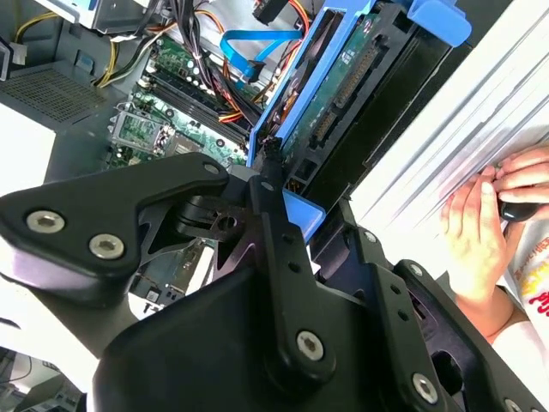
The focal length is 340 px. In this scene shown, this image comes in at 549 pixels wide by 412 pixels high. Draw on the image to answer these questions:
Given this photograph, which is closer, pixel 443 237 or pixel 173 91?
pixel 173 91

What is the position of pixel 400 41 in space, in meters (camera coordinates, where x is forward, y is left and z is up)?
(0.110, -0.041, 0.053)

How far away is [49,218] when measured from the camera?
65 millimetres

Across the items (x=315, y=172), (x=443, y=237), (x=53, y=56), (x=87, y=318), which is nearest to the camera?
(x=87, y=318)

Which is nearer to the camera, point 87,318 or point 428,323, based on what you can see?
point 87,318

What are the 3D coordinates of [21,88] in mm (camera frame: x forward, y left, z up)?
(338, 252, 116)

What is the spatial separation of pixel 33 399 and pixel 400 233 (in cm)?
252.5

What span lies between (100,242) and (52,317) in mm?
15

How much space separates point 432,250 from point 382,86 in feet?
1.57

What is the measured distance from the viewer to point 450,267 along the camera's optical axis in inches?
20.09

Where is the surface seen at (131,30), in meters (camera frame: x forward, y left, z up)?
(0.316, 0.132, 0.163)

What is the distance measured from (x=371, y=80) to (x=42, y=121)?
0.33 m

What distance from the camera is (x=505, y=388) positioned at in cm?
7.8

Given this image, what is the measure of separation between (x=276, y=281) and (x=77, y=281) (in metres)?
0.04

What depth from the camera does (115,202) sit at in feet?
0.25

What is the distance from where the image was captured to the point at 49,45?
0.41 meters

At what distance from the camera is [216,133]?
45.0cm

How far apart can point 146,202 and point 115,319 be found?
0.093 ft

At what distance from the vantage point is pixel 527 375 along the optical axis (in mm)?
581

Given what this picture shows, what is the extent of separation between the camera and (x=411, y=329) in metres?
0.08

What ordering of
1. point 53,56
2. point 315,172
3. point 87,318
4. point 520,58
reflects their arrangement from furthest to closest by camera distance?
point 53,56 > point 520,58 > point 315,172 > point 87,318

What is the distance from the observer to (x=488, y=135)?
43.7cm

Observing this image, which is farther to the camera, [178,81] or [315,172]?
[178,81]
